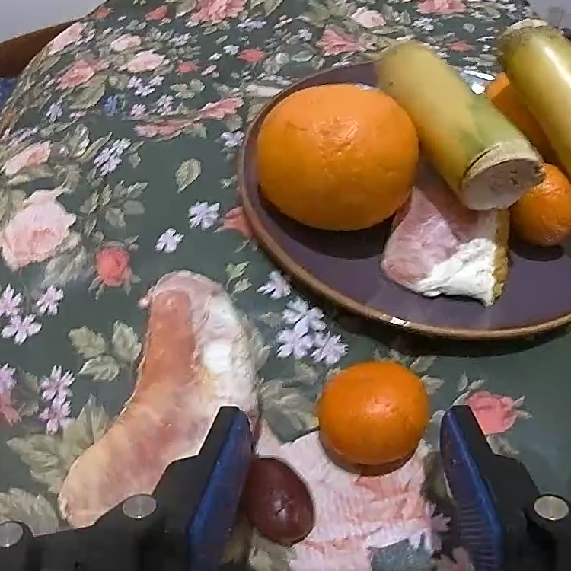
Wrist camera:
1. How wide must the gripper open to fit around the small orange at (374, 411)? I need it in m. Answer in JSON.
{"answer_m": 0.031}
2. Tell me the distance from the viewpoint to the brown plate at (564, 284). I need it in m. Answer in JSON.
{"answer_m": 0.183}
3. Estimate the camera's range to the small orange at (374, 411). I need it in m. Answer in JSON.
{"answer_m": 0.126}
